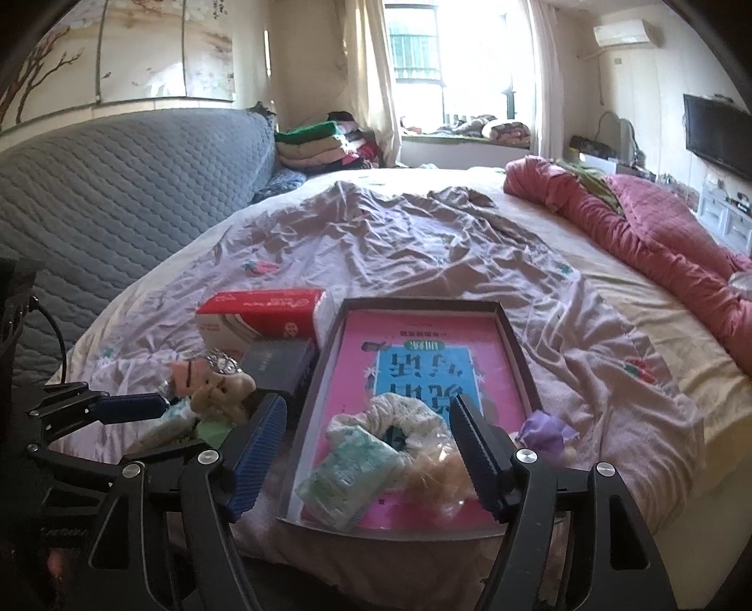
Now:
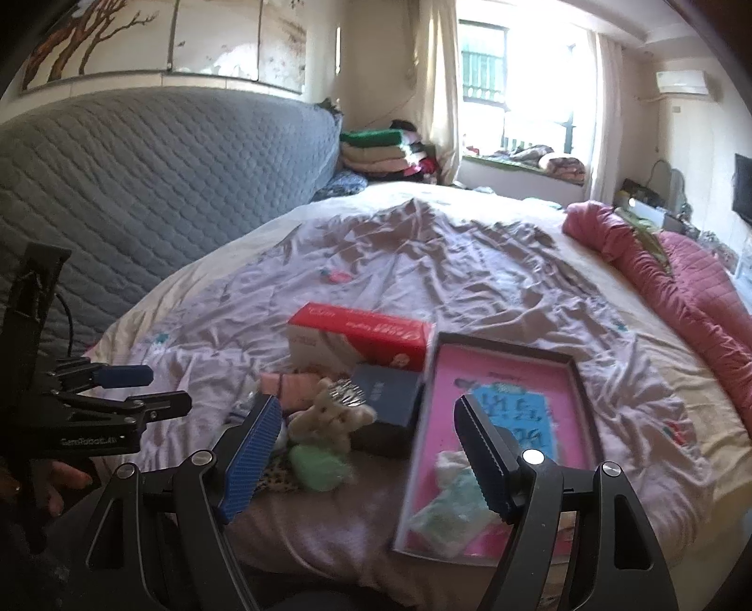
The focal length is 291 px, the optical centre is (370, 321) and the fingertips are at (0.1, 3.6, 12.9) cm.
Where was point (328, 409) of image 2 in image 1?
[210, 380]
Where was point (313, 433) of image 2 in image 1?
[211, 408]
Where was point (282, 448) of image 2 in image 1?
[189, 426]
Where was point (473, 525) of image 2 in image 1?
[355, 491]
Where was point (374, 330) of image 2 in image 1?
[267, 304]
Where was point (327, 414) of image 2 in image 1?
[209, 385]
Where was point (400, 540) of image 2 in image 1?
[291, 510]
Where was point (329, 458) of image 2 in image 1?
[223, 430]
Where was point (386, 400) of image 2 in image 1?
[273, 368]
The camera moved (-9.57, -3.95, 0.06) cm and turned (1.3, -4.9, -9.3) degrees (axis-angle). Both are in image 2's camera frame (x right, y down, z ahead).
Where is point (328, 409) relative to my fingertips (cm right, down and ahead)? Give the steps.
Match in image 1: (210, 380)
Lens distortion: too large to triangulate
Estimated depth ≈ 24.2 cm
Right of the camera ≈ -3.6 cm
Down from the camera ≈ 7.6 cm
Offset = (right, down, depth) − fingertips = (-3.6, 7.6, 24.2) − (0.1, 3.6, 12.9) = (-3.7, 4.0, 11.3) cm
Would closing now pinch that exact spot? no
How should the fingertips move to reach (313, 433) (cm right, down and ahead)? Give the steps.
Match in image 1: (211, 408)
Lens distortion: too large to triangulate
Estimated depth ≈ 26.1 cm
Right of the camera ≈ -5.5 cm
Down from the camera ≈ 10.7 cm
Offset = (right, down, depth) − fingertips = (-5.5, 10.7, 26.1) − (0.1, 3.6, 12.9) = (-5.6, 7.1, 13.2) cm
Would closing now pinch that exact spot? no
